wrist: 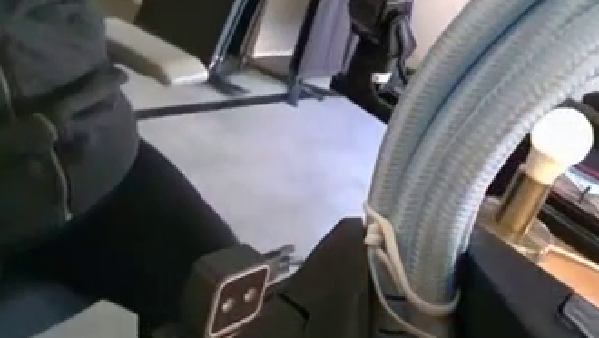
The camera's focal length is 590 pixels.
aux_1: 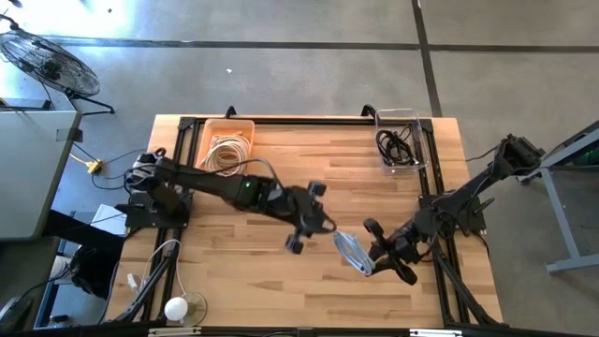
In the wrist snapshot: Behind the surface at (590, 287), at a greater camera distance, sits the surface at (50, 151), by 90 mm.
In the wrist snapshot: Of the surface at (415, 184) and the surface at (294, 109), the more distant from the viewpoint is the surface at (294, 109).
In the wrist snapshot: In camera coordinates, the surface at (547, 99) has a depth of 73 mm.
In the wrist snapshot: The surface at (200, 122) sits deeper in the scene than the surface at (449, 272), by 2646 mm.
